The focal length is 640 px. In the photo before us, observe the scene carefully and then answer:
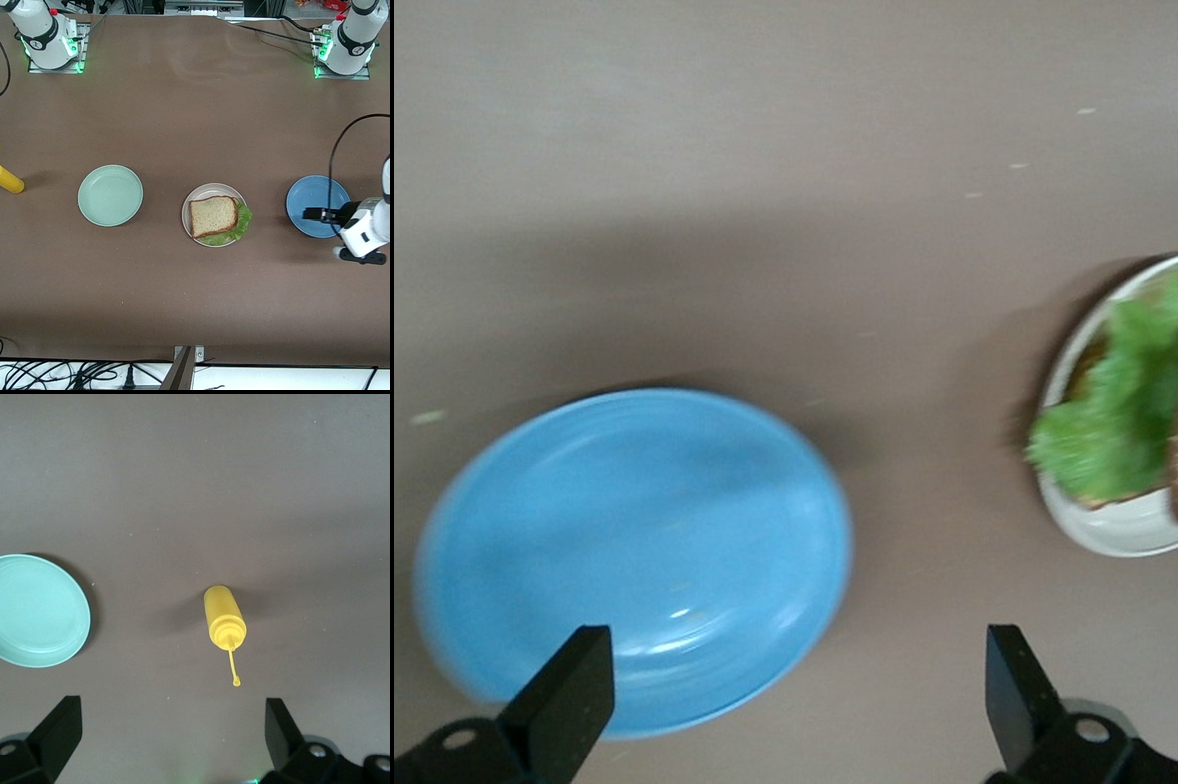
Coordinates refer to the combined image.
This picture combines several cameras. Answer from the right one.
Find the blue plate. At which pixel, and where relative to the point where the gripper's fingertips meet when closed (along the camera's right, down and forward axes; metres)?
(632, 547), offset (-0.083, 0.017, 0.171)

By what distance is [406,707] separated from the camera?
34.1 cm

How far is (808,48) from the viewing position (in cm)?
28.3

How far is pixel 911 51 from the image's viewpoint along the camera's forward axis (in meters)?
0.292

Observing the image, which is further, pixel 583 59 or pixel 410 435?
pixel 410 435

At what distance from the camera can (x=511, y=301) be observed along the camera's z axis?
29.0 centimetres

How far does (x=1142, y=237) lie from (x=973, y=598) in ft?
0.820

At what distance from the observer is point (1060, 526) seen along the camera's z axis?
408 mm

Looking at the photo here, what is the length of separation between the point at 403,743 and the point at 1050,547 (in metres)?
0.392

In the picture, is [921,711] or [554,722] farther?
[921,711]

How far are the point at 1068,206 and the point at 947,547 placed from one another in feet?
0.705

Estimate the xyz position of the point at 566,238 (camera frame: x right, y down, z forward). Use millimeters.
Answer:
(-96, -67, 287)

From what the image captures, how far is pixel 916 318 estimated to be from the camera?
33.7cm

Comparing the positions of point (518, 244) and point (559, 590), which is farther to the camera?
point (559, 590)

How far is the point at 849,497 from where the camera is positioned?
0.363 meters

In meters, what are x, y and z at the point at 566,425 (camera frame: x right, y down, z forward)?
(-0.100, 0.015, 0.300)

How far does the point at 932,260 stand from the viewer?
0.328 meters

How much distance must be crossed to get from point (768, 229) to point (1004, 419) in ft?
0.595
